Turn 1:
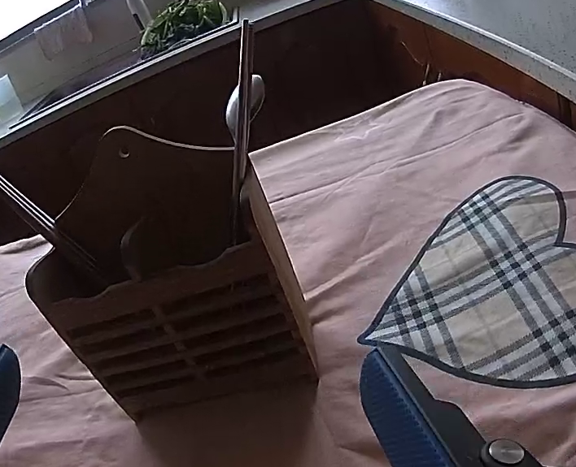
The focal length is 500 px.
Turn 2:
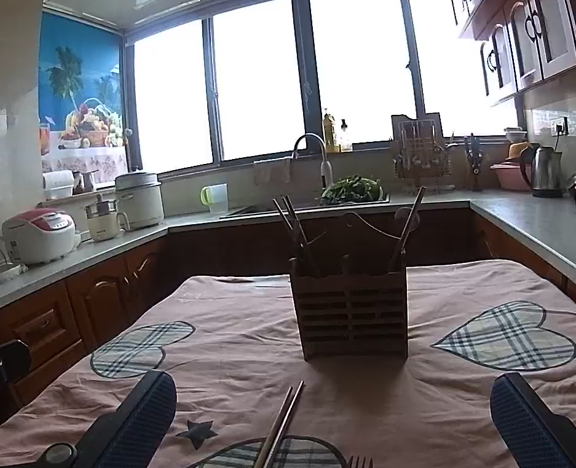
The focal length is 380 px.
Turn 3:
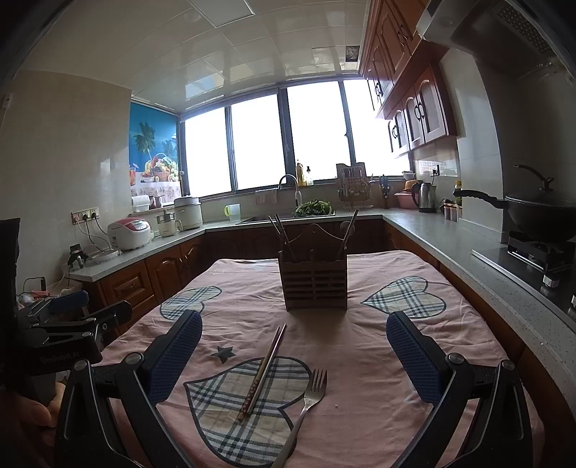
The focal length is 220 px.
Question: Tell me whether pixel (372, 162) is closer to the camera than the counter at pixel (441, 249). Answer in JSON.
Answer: {"value": false}

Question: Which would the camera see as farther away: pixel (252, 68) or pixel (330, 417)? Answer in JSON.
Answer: {"value": "pixel (252, 68)"}

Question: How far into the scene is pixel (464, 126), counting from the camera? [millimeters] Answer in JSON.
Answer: {"value_mm": 679}

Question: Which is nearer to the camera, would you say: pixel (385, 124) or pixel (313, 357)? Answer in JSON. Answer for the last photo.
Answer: {"value": "pixel (313, 357)"}

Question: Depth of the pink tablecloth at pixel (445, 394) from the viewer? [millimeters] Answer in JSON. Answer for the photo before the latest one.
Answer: {"value_mm": 354}

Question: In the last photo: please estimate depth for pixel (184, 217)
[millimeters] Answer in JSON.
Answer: {"value_mm": 1806}

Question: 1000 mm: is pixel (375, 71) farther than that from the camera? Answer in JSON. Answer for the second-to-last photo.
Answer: {"value": true}

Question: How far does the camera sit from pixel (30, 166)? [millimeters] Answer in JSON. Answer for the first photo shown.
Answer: {"value_mm": 1413}

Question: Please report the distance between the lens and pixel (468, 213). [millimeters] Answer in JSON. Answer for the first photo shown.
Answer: {"value_mm": 399}

